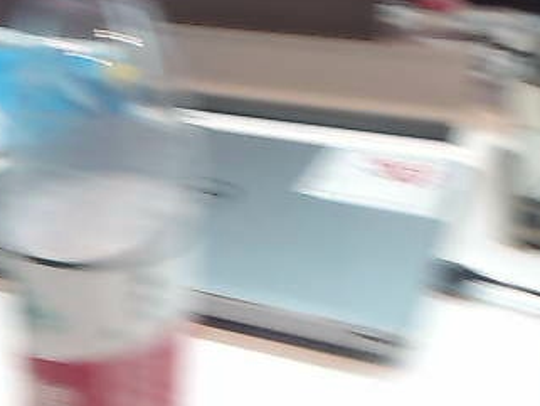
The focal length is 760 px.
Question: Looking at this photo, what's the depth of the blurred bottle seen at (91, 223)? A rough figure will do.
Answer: It's roughly 23 cm from the lens.

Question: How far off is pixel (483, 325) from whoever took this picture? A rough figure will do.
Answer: Estimated at 42 cm.

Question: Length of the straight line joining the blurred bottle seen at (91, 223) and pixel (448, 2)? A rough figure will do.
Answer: 109 cm or so.

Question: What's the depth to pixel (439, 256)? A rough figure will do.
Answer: 44 cm or so.

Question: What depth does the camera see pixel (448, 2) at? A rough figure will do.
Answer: I'd say 121 cm.

